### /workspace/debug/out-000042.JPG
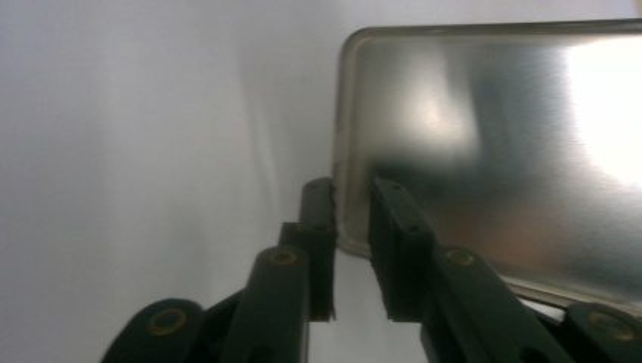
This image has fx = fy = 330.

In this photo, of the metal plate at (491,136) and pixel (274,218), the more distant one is pixel (274,218).
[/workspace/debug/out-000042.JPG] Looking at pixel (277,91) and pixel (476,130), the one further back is pixel (277,91).
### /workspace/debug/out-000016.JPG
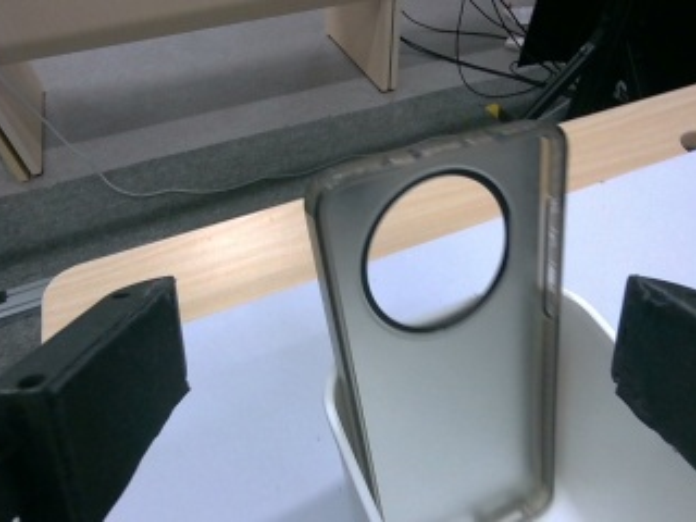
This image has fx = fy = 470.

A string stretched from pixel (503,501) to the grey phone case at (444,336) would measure 100 mm.
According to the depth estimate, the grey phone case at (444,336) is 151 mm from the camera.
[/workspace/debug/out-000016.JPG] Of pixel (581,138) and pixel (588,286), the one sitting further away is pixel (581,138).
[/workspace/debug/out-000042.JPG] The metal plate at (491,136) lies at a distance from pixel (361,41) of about 82 mm.
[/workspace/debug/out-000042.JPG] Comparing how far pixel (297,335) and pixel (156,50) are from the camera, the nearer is pixel (297,335).
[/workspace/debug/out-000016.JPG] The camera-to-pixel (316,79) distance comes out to 1795 mm.
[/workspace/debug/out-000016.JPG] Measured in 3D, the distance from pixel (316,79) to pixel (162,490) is 1763 mm.
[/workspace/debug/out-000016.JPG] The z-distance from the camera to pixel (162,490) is 224 mm.
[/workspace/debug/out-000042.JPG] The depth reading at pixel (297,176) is 168 mm.
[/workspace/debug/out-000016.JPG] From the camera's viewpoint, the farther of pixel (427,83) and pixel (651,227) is pixel (427,83).
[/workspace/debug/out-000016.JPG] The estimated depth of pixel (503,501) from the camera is 200 mm.
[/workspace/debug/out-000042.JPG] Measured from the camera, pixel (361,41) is 167 mm away.
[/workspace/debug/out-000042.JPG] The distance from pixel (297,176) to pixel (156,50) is 89 mm.
